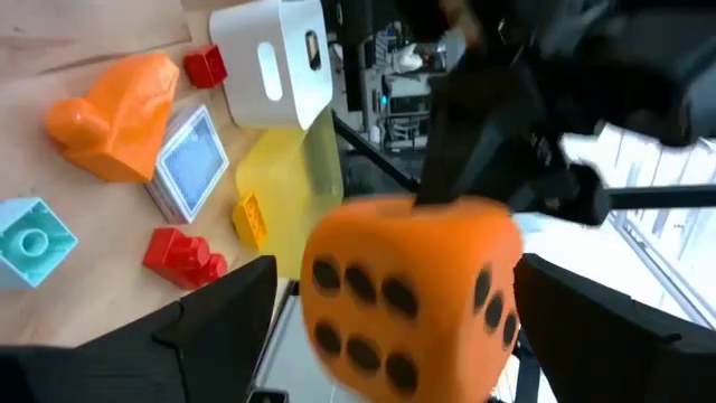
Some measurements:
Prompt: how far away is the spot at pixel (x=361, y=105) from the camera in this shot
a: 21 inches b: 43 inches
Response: b

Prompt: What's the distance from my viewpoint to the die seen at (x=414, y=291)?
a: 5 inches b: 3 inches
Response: a

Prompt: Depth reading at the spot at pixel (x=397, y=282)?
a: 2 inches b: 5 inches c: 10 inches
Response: b

